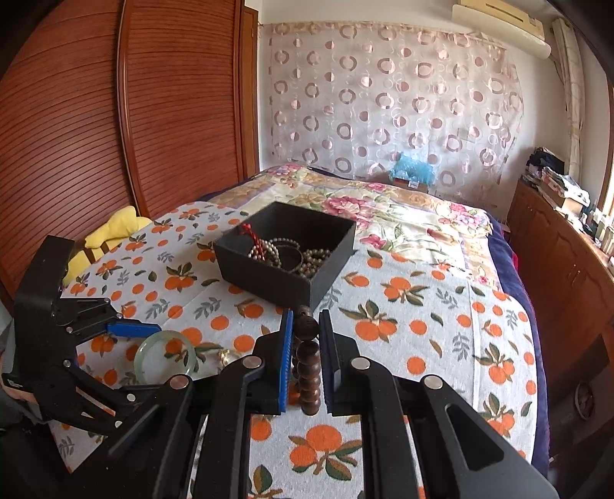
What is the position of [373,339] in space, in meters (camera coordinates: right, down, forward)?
(0.069, 0.082, 0.223)

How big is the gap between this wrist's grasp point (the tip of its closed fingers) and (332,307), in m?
0.13

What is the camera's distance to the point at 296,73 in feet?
5.44

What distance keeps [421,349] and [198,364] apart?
8.76 inches

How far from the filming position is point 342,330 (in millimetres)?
233

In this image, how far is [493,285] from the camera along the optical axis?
66.7 cm

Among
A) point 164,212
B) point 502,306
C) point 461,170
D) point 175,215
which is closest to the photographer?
point 502,306

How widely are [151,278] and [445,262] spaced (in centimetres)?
79.3

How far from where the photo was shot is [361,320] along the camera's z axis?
0.797ft

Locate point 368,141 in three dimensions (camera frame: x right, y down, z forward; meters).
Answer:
(0.541, -1.015, 1.810)

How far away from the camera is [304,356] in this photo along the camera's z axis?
0.12m

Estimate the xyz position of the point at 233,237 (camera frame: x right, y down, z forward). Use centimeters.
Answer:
(-9.0, -2.7, 28.3)

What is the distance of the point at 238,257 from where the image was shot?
0.24 m

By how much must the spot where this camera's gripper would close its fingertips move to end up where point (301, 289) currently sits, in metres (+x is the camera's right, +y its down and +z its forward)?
(-0.005, -0.007, 0.091)

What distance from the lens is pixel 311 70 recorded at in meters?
1.59

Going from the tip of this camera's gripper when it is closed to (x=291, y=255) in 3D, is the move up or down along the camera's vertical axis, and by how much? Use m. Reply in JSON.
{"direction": "up", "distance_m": 0.041}

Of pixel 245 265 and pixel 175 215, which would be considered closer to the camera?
pixel 245 265

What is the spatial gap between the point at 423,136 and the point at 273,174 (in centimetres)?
130.2

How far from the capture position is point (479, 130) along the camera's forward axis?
1295 mm

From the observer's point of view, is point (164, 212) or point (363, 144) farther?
point (363, 144)

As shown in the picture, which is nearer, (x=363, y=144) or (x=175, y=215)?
(x=175, y=215)

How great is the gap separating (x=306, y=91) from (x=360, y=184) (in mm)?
1184

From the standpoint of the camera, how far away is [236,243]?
0.29m

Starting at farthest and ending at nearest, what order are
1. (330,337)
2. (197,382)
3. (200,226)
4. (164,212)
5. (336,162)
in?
(336,162) > (164,212) > (200,226) > (330,337) > (197,382)

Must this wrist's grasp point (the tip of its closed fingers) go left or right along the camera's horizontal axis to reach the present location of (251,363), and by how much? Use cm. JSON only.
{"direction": "left", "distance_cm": 2.0}

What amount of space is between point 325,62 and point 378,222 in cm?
161.0

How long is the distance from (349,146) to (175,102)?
1.53 m
